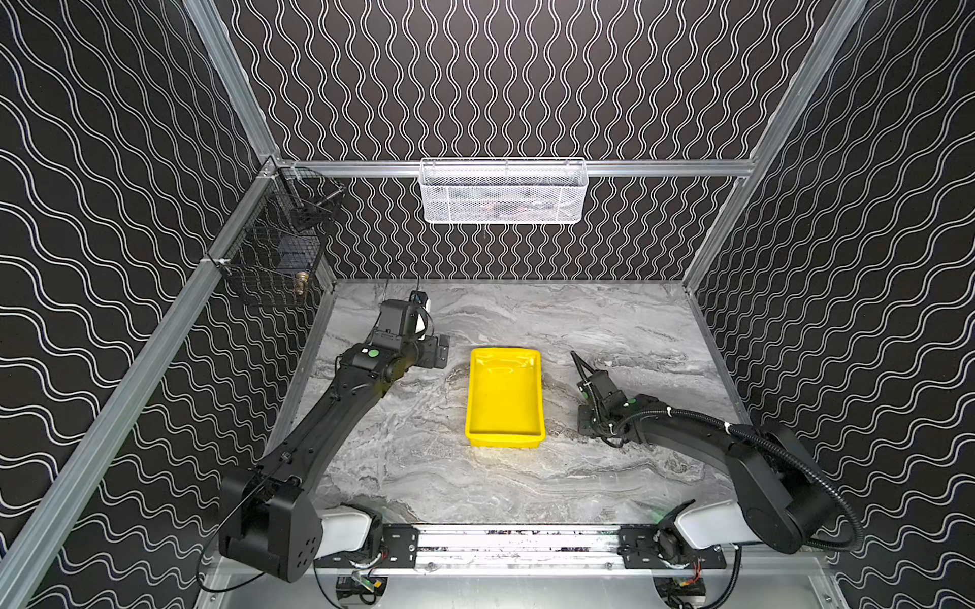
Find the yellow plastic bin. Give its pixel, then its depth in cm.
(506, 408), 93.0 cm
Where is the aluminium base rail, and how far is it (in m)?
(573, 547), 0.774 m
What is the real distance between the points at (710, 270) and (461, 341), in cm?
79.8
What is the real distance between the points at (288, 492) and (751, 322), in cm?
106.5
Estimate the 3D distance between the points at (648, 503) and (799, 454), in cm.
42.1
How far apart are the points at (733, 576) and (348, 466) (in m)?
0.81
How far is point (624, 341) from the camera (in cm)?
108.9
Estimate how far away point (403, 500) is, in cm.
82.2
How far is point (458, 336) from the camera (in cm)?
109.4
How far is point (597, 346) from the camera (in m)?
1.08
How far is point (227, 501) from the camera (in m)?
0.41
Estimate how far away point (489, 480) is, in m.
0.85
